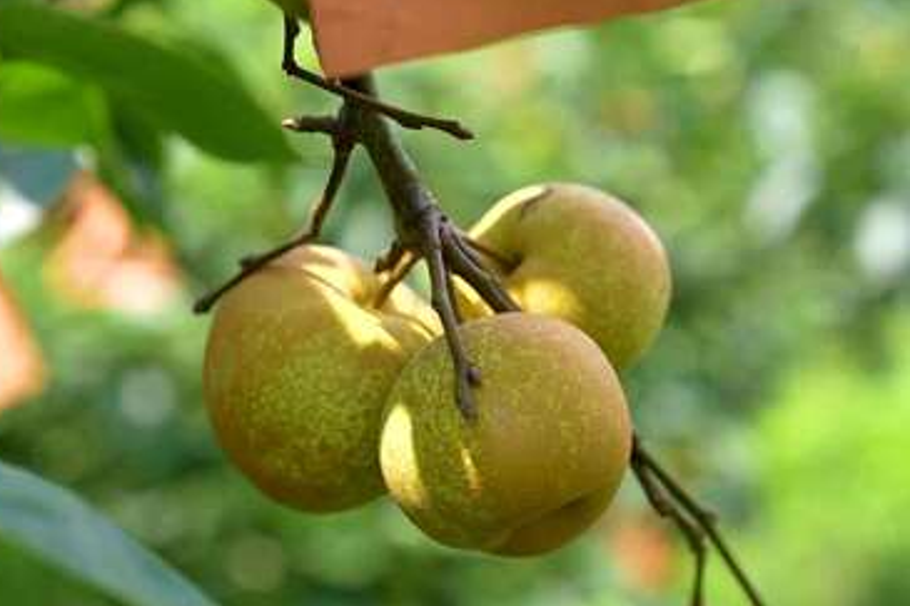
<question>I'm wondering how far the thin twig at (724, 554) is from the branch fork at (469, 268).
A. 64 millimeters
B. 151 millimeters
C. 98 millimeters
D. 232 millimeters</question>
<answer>B</answer>
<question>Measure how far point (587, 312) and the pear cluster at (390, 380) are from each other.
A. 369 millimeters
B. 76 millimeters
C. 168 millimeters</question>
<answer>B</answer>
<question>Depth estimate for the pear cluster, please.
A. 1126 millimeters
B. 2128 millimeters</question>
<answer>A</answer>
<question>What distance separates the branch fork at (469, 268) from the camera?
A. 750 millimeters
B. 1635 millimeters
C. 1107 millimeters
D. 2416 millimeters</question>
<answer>C</answer>
